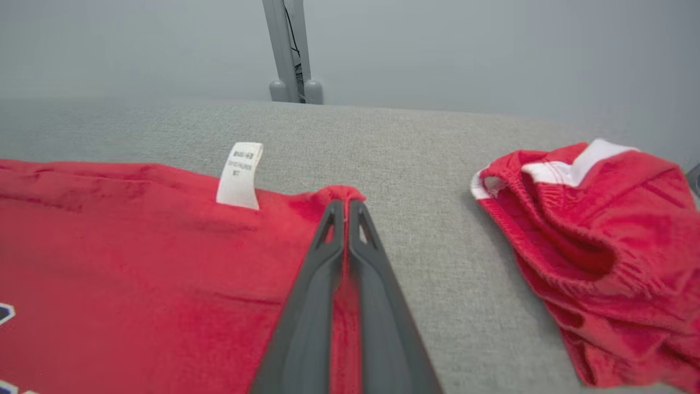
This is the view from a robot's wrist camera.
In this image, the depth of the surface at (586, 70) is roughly 50 centimeters.
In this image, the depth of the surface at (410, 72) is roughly 54 centimeters.
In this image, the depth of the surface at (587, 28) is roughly 45 centimeters.
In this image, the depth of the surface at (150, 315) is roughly 15 centimeters.
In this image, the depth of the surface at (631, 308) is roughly 12 centimeters.
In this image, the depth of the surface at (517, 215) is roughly 18 centimeters.
